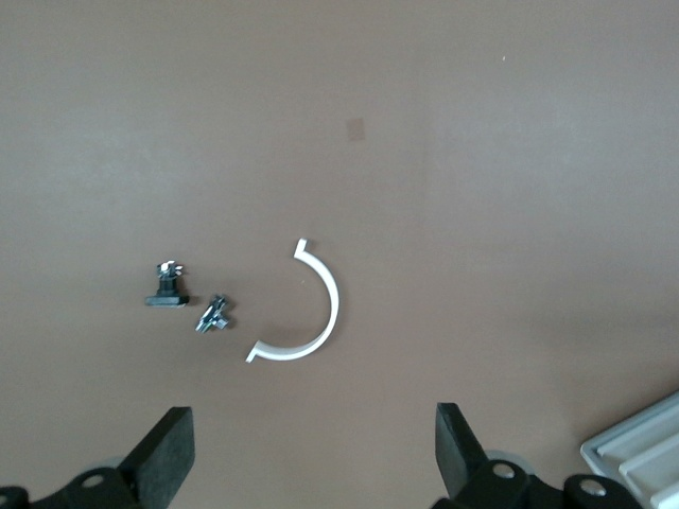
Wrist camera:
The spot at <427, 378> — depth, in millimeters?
The camera is 601 millimeters from the spot at <427, 378>.

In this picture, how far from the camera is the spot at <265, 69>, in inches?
The camera is 21.8 inches from the spot at <265, 69>.

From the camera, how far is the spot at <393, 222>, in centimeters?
Roughly 57.3 centimeters.

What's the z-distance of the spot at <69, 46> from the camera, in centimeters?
Estimated at 56.1 centimeters.

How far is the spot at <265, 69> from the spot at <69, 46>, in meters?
Best guess: 0.275 meters.

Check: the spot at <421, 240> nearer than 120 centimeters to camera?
yes

